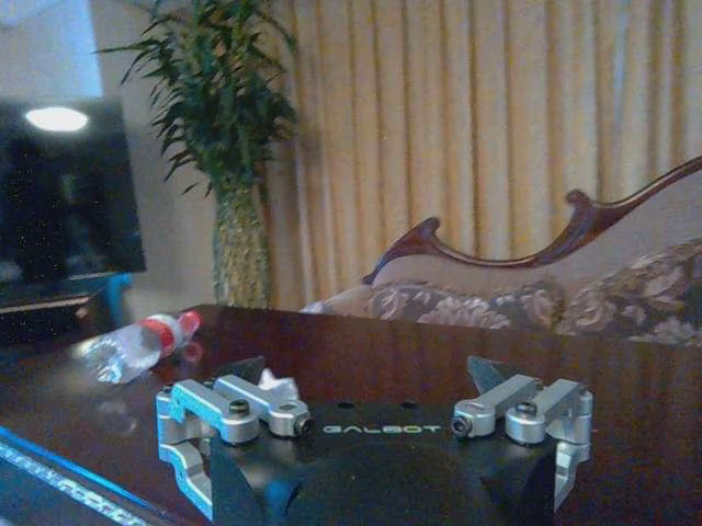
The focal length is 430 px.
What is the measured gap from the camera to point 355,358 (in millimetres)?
533

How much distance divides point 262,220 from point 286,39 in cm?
116.7

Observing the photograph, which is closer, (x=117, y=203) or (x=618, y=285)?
(x=618, y=285)

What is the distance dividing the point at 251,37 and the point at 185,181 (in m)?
1.11

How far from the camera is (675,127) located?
178.2cm

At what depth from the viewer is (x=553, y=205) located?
80.67 inches

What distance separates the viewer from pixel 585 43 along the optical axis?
1.86 m

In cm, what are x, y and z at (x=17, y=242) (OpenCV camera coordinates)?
(-163.7, -11.2, 210.8)

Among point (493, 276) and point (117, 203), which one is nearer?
point (493, 276)

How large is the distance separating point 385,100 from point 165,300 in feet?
6.07

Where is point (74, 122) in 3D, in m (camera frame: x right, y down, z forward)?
(-1.397, -0.734, 2.177)

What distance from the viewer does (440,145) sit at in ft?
7.42

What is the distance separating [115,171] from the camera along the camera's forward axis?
2.27 m

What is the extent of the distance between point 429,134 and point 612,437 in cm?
213.1

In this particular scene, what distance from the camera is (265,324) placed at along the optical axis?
0.71m

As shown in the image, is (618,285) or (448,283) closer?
(618,285)

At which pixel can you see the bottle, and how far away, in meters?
[137, 345], 0.512 meters

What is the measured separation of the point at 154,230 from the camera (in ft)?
8.91

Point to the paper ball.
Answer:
(280, 386)
